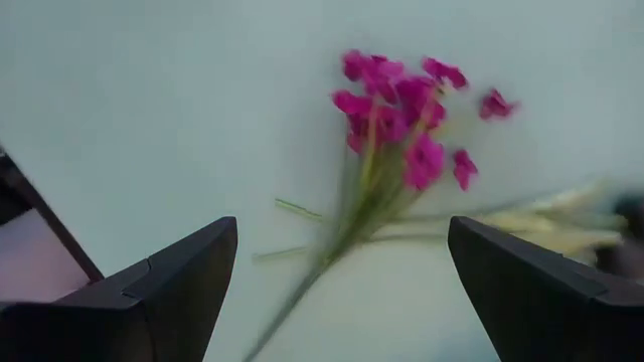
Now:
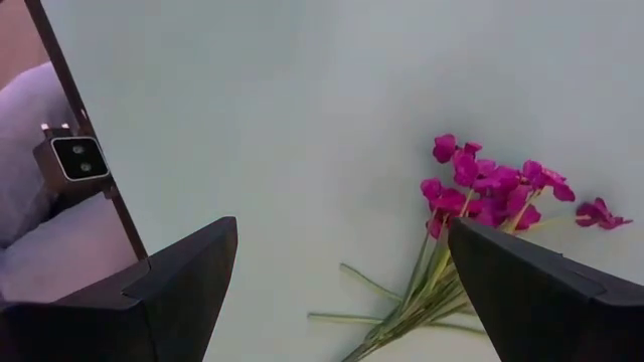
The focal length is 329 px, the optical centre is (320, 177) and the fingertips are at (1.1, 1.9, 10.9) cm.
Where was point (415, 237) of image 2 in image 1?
[339, 157]
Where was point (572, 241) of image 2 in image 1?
[477, 133]
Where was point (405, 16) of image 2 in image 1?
out of view
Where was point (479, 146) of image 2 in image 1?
[384, 57]
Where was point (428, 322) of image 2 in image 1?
[363, 238]
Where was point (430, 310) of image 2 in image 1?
[361, 223]
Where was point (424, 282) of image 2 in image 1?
[353, 197]
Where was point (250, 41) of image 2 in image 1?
out of view
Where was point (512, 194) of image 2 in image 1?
[420, 97]
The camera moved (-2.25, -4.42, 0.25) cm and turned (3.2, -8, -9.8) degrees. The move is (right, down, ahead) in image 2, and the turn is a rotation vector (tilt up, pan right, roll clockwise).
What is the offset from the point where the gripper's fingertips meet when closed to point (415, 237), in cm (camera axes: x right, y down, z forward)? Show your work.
Same point in image 1: (339, 157)
Lens distortion: small
With the camera's turn undone = (339, 157) rotated by (-3.2, 8, 9.8) degrees = (387, 183)
Shift in y = 183 - 237 = -54 px
Pixels from centre = 183 - 177 = 6 px
Depth = (focal length × move down - pixels from centre × move ahead) / shift = (329 × (-4.42) - 6 × 0.25) / (-54) = (-1454.18 - 1.5) / (-54) = -1455.68 / (-54) = 27.0 cm
Right of the camera = (x - centre x) × depth / focal length = (415 - 320) × 27.0 / 329 = 7.8 cm
Down from the camera = (y - centre y) × depth / focal length = (237 - 177) × 27.0 / 329 = 4.9 cm
Offset = (right, down, depth) - fingertips = (7.8, 4.9, 27.0) - (1.1, 1.9, 10.9) = (6.7, 3.0, 16.1) cm
Between the fingers? no
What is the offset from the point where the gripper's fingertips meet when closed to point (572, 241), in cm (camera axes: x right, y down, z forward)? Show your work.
Same point in image 1: (477, 133)
Lens distortion: small
With the camera's turn undone = (477, 133) rotated by (-3.2, 8, 9.8) degrees = (541, 182)
Shift in y = 182 - 241 = -59 px
Pixels from centre = 182 - 177 = 5 px
Depth = (focal length × move down - pixels from centre × move ahead) / shift = (329 × (-4.42) - 5 × 0.25) / (-59) = (-1454.18 - 1.25) / (-59) = -1455.43 / (-59) = 24.7 cm
Right of the camera ≈ 19.2 cm
Down from the camera ≈ 4.9 cm
Offset = (right, down, depth) - fingertips = (19.2, 4.9, 24.7) - (1.1, 1.9, 10.9) = (18.1, 3.0, 13.8) cm
Between the fingers? no
